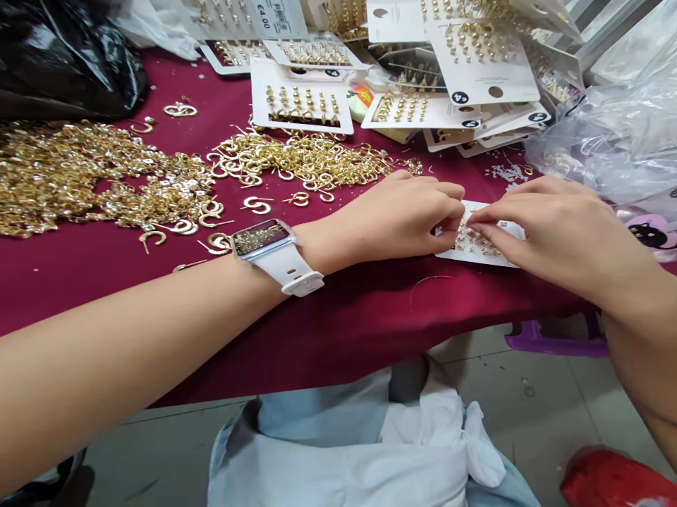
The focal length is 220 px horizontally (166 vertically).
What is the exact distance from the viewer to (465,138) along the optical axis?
0.632 feet

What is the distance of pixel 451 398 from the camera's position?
246 mm

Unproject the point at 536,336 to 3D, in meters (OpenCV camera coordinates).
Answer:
(0.759, 0.429, 0.720)

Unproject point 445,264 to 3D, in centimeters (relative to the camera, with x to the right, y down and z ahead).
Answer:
(9.0, 1.3, 17.3)

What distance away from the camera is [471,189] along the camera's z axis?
21.5cm

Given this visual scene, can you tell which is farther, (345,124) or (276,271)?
(345,124)

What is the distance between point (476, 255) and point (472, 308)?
0.190 feet

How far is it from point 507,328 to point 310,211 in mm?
1170

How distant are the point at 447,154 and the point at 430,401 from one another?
0.373 meters

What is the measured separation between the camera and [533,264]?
0.117 m

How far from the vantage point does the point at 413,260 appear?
0.561ft

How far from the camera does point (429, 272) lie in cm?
16.9

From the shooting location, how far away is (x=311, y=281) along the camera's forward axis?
4.55 inches

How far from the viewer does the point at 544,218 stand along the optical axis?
0.102 metres

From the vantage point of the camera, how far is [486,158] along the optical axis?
235mm

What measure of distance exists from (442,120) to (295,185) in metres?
0.154

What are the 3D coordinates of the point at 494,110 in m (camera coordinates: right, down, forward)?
(0.148, -0.183, 0.187)

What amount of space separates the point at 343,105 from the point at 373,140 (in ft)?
0.156

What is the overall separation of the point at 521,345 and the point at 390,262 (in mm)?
1097
